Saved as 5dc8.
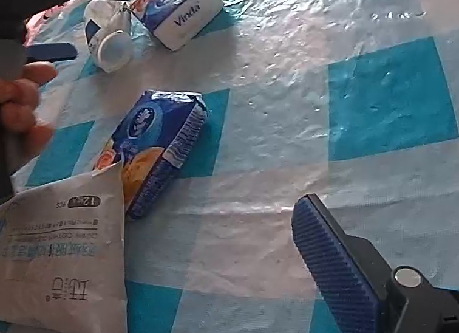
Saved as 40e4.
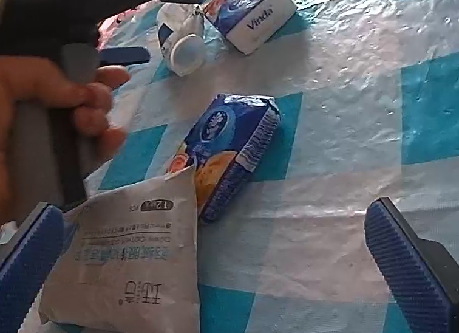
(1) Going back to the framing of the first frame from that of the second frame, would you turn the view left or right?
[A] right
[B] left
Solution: [A]
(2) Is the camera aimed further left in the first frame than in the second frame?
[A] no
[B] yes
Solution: [A]
